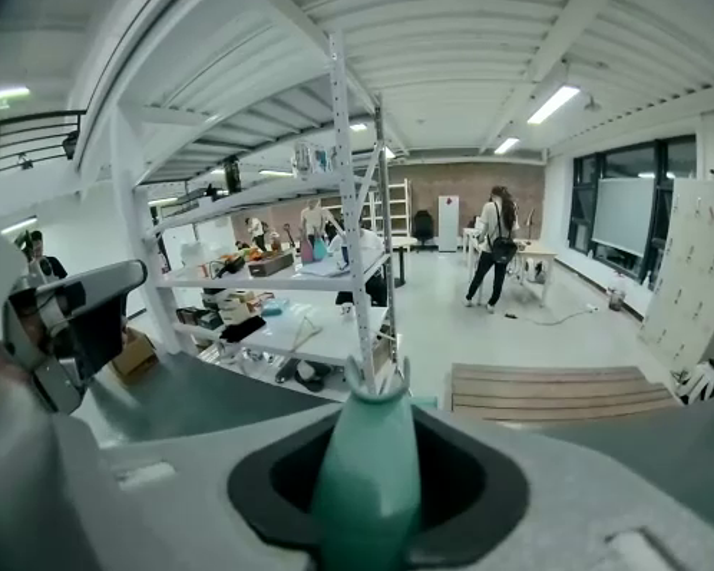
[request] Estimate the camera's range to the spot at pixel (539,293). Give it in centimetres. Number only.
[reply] 268
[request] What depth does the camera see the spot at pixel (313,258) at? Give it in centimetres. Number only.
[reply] 125
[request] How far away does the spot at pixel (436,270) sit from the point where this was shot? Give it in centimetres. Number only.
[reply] 415
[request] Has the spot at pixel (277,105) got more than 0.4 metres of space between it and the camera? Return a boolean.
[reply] True
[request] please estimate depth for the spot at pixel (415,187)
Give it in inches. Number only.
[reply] 210
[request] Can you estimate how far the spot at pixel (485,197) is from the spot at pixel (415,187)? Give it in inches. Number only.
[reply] 73
